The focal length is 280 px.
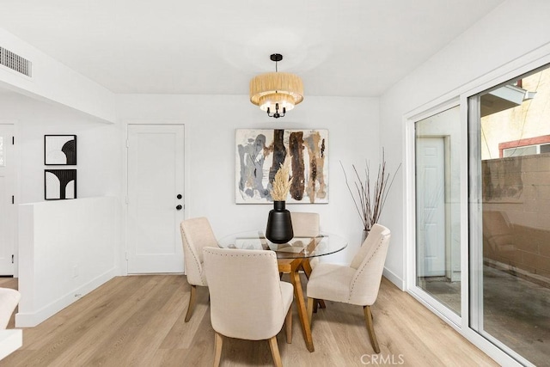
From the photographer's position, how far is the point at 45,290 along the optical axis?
266cm

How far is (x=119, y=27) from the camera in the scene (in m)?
2.21

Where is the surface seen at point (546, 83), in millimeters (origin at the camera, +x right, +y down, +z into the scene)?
(1658, -609, 1717)

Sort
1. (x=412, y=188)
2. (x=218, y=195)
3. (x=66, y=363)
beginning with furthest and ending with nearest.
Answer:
(x=218, y=195), (x=412, y=188), (x=66, y=363)

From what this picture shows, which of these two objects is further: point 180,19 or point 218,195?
point 218,195

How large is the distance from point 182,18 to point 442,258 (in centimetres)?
315

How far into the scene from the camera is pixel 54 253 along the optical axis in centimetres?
278

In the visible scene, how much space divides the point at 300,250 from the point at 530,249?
1531mm

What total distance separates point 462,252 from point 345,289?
1047mm

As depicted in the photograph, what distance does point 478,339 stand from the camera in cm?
214

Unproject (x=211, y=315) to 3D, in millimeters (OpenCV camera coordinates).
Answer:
(-402, 837, 1788)

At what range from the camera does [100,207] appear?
11.6ft

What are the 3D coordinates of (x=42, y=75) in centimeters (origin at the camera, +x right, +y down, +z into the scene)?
(-216, -101, 261)

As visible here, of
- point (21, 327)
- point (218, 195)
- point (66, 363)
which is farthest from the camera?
point (218, 195)

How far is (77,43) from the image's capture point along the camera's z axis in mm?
2473

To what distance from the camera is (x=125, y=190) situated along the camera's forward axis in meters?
3.82

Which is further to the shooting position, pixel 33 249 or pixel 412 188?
pixel 412 188

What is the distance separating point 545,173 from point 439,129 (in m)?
1.19

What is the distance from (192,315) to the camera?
8.72 ft

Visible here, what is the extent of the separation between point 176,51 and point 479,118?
8.74ft

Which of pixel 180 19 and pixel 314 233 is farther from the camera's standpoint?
pixel 314 233

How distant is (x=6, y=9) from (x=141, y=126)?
75.9 inches

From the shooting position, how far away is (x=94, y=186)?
3799mm
